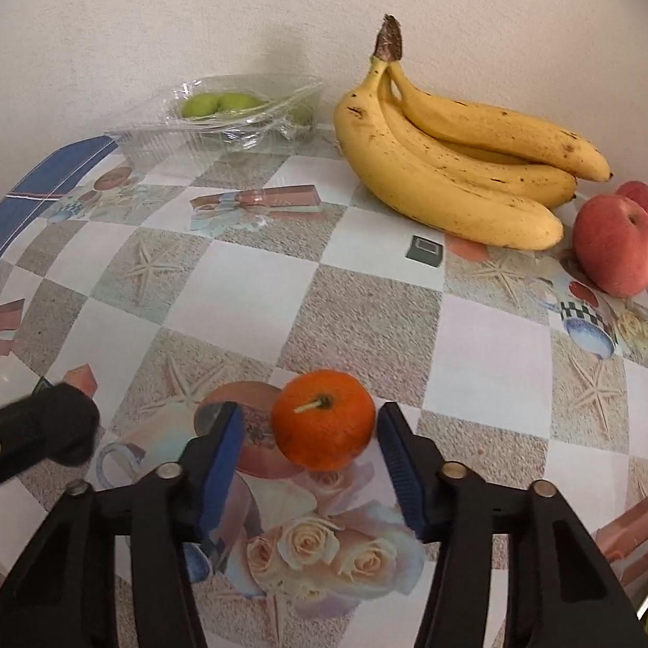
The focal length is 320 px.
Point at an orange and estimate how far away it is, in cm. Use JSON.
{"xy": [322, 419], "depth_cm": 9.8}
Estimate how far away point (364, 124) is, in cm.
17.0
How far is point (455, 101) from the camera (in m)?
0.161
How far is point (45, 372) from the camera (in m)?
0.143
